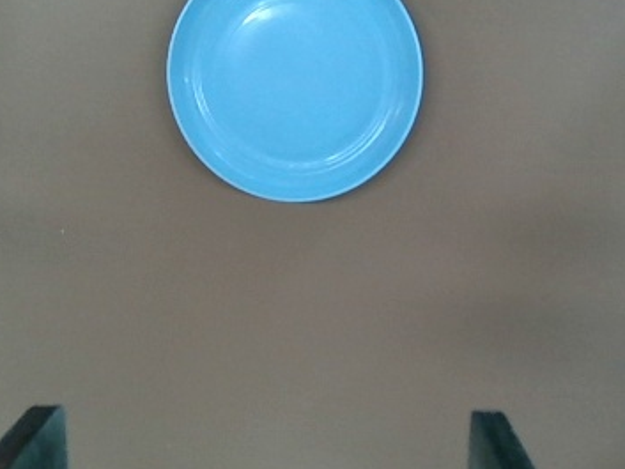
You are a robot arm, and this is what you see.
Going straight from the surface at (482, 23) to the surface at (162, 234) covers 31.8 cm.
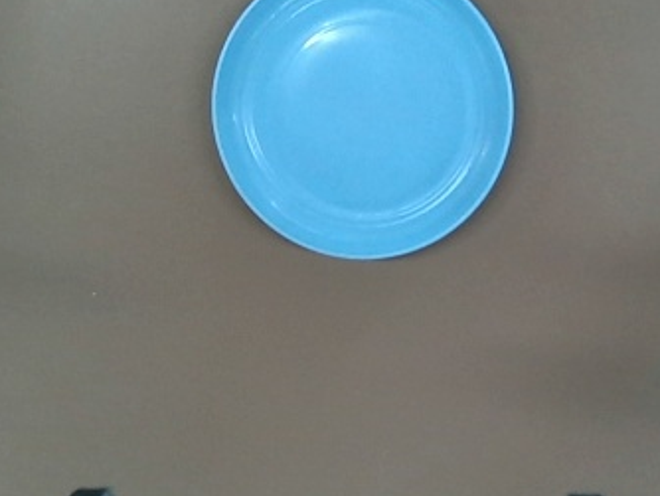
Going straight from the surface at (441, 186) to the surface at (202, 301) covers 19.6 cm.
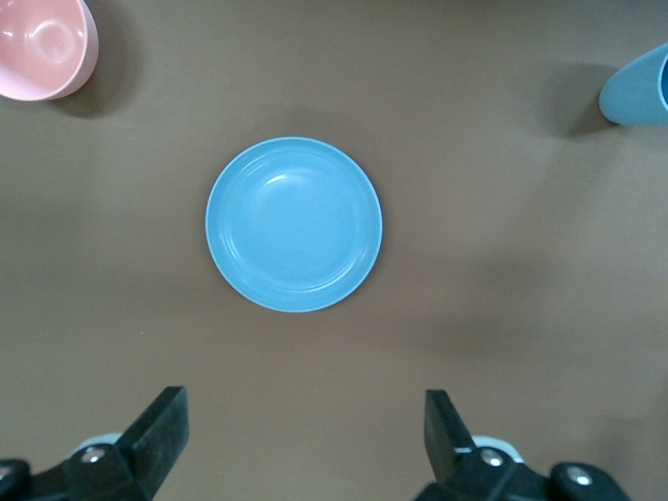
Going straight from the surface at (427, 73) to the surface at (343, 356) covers 34.7 cm.
